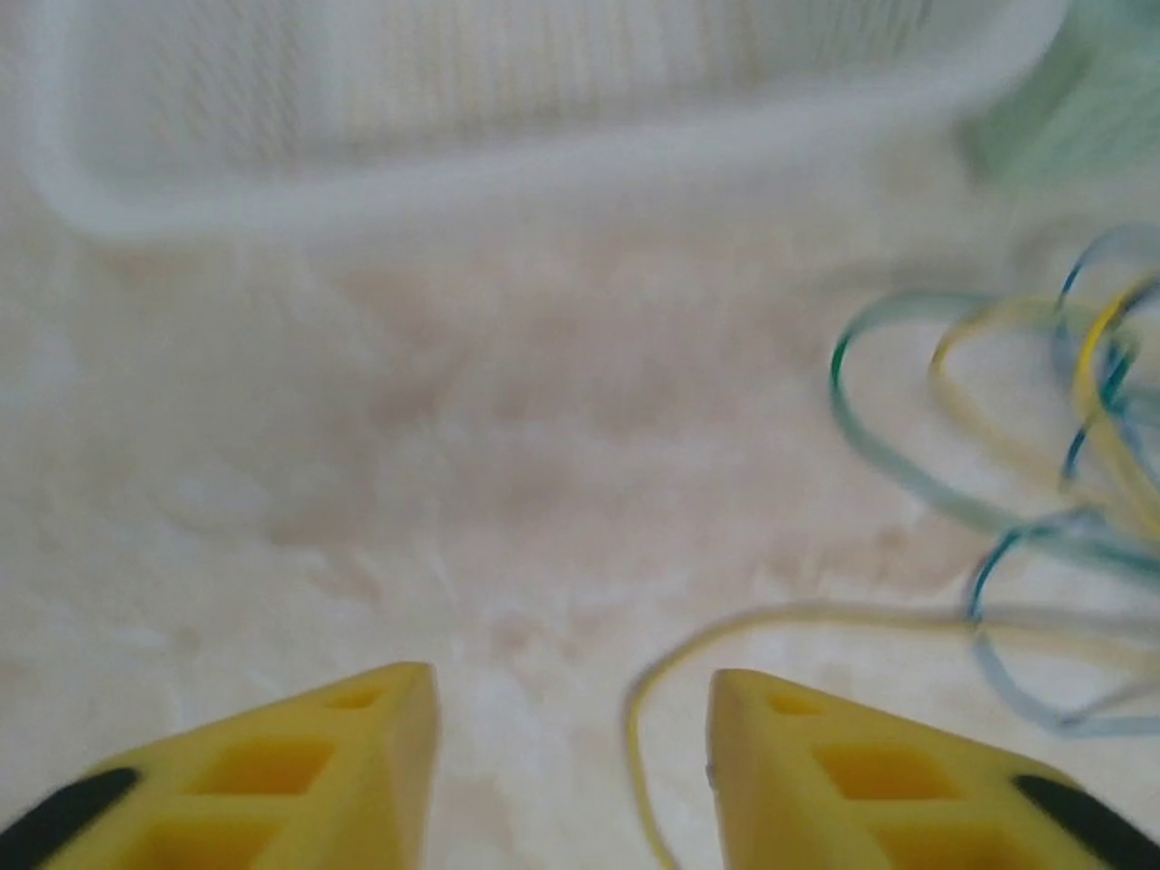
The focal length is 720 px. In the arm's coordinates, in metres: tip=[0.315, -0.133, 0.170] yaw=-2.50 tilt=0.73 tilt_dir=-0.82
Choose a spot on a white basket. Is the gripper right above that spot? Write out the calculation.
White basket: at (292, 118)
Spot straight below the gripper: (616, 664)
Offset right in the image ≈ -0.123 m
Offset up in the image ≈ 0.206 m
Image right, in the arm's axes = (cos(yaw), sin(yaw)) = (cos(-2.50), sin(-2.50)) = (-0.801, -0.598)
Image up, in the arm's axes = (-sin(yaw), cos(yaw)) = (0.598, -0.801)
Move = offset right × image right + offset up × image up = -0.123 × (-0.801, -0.598) + 0.206 × (0.598, -0.801) = (0.222, -0.091) m
Target = tip + move = (0.315, -0.133) + (0.222, -0.091) = (0.537, -0.224) m
Distance to move = √(0.222² + (-0.091)²) = 0.240 m
Lined up (within 0.02 m)? 0.240 ≥ 0.02, so no
